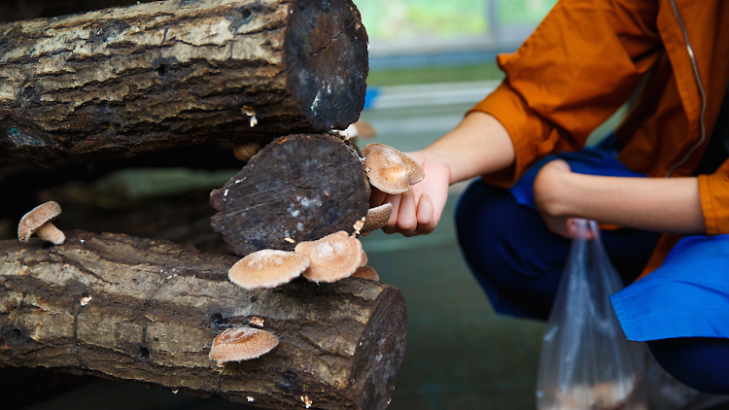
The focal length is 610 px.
Could you tell me how far apart the jacket cuff at <516, 131> and the mushroom cap at <267, 269> really are in cm? Return JSON.
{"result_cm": 39.6}

Which is nearer to us in this shot, the jacket cuff at <516, 131> or the log at <292, 194>? Return JSON.
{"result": "log"}

Assess if the mushroom cap at <267, 269> is at a larger distance from the camera than pixel <720, 222>. Return JSON.
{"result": false}

Between pixel <238, 198> and pixel <340, 204>, how far is it in cm? Return JSON.
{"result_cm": 9.1}

dist the log at <292, 194> to pixel <348, 20> in cm? Return JSON.
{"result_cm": 16.3}

Tell me how far into the scene pixel <348, 20> sits, measured from the camera. Measure in cm. Return JSON.
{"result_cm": 54.9}

I'd like the distance from the camera to pixel <340, 204>. Measure in cm. Return JSON.
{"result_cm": 55.1}

